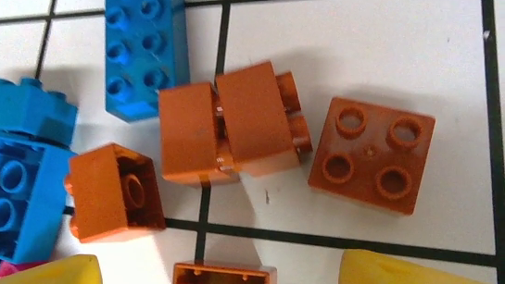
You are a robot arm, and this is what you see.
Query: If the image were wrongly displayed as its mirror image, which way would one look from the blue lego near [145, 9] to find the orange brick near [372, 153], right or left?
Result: Left.
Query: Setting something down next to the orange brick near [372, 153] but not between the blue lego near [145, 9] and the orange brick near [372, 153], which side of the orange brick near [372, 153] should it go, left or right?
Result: Right.
